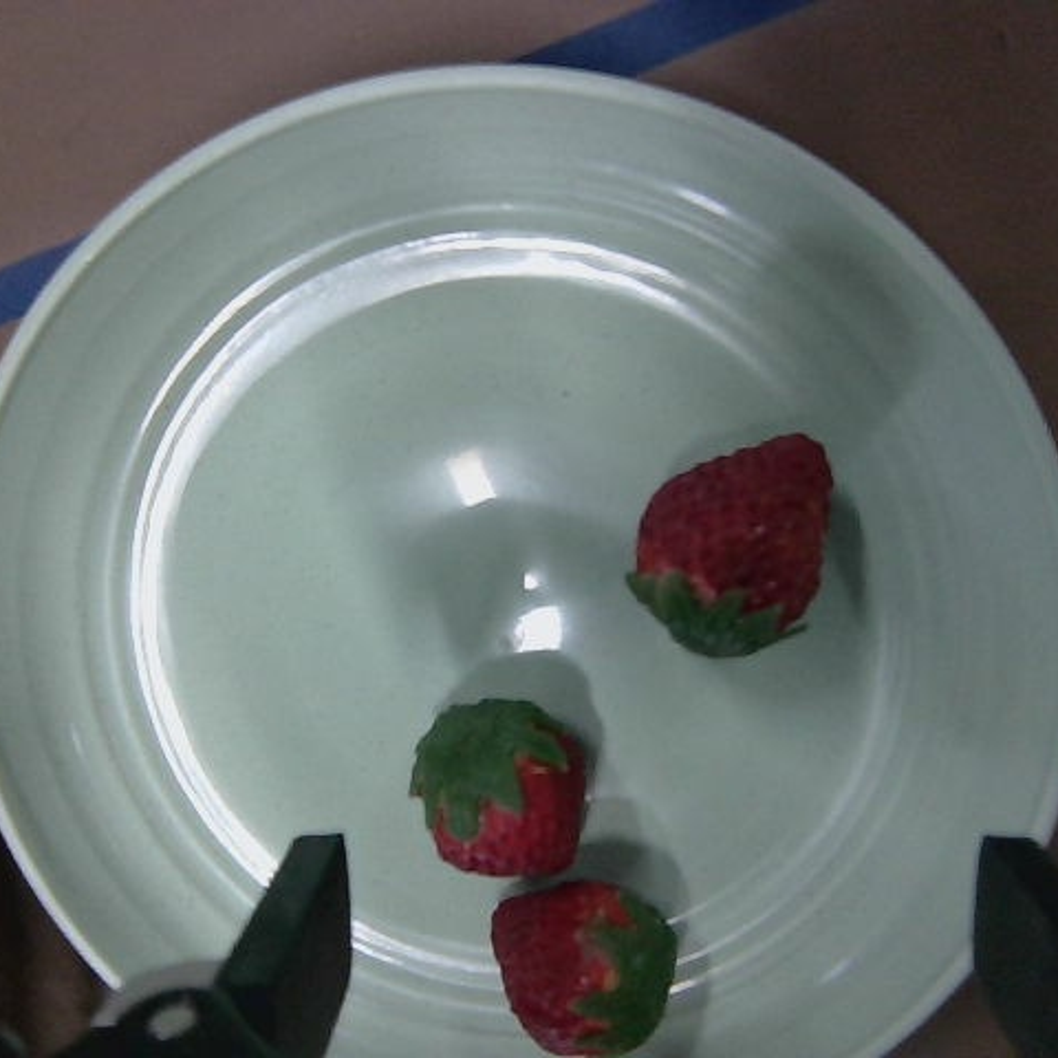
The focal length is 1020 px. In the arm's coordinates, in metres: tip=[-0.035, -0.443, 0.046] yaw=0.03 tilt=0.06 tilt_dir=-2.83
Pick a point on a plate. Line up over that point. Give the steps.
Plate: at (336, 419)
Spot straight below the gripper: (632, 791)
Error right in the image ≈ -0.055 m
Error up in the image ≈ 0.076 m
Image right, in the arm's axes = (cos(yaw), sin(yaw)) = (cos(0.03), sin(0.03)) = (1.000, 0.030)
Image up, in the arm's axes = (-sin(yaw), cos(yaw)) = (-0.030, 1.000)
Move = error right × image right + error up × image up = -0.055 × (1.000, 0.030) + 0.076 × (-0.030, 1.000) = (-0.057, 0.074) m
Target = tip + move = (-0.035, -0.443) + (-0.057, 0.074) = (-0.092, -0.369) m
Distance to move = √((-0.057)² + 0.074²) = 0.093 m
Already lined up (within 0.02 m)? 0.093 ≥ 0.02, so no
